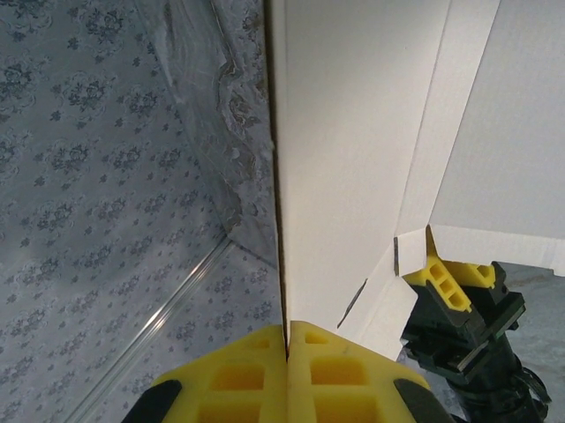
Tell me the distance between the camera and the spot at (x=255, y=274). Report lengths in centimetres. Just the number. 82.7
Which is at a greater distance from the camera, the spot at (x=522, y=41) or the spot at (x=431, y=240)? spot at (x=431, y=240)
How far away does the spot at (x=402, y=211) sit from the point where this was shot (centimetres)? Just the number. 22.1
Where along the depth axis is the spot at (x=185, y=341), counting from the camera (centimetres)? Just the number. 74.6
Can you estimate how far the spot at (x=431, y=240) is from the spot at (x=255, y=274) (centimetres)? Just the number. 61.6
When you look at this photo, can you tell me which of the two, the spot at (x=396, y=260) or the spot at (x=117, y=110), is positioned farther away from the camera that took it? spot at (x=117, y=110)
